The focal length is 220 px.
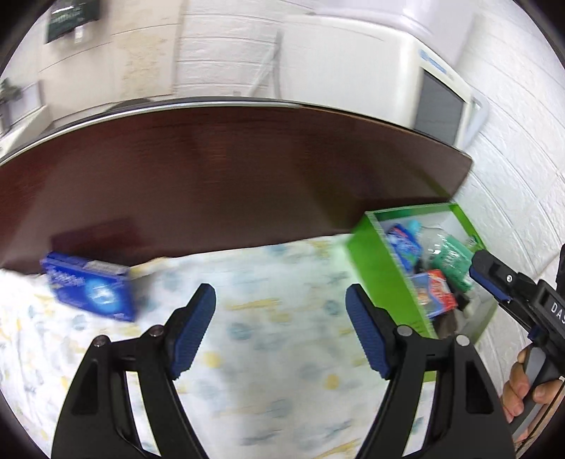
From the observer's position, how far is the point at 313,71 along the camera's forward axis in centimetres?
29.6

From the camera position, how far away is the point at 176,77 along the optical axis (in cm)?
42.3

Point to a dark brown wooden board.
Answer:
(248, 177)

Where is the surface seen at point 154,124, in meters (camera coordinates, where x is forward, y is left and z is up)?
(0.102, 0.076, 0.065)

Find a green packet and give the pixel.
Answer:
(451,257)

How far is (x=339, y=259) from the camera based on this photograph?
0.265 meters

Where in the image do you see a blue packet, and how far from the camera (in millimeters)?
(406,248), 232 millimeters

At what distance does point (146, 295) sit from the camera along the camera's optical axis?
185 mm

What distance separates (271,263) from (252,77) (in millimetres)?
561

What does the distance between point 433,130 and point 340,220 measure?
223 mm

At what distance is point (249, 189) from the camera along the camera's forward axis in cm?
17.5

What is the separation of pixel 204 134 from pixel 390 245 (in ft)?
0.719

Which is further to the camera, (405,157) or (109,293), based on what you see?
(405,157)

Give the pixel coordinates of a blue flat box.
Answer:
[92,289]

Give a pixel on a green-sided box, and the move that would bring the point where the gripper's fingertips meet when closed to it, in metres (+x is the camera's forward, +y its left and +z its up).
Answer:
(381, 283), offset (0.098, -0.116, -0.023)

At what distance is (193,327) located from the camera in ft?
0.271

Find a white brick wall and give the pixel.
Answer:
[522,177]

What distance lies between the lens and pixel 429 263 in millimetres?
248

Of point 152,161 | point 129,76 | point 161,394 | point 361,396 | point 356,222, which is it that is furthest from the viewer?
point 129,76

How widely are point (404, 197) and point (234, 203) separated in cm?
24.5

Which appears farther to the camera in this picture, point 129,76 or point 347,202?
point 129,76

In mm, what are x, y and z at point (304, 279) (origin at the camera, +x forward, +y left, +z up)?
(239, -26, -51)

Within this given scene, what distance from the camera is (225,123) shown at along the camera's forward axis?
0.401ft
